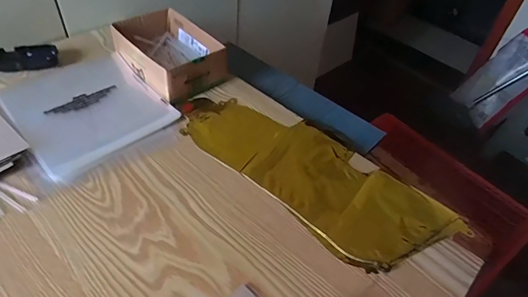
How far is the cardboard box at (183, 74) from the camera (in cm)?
66.9
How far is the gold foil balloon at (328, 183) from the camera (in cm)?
53.2
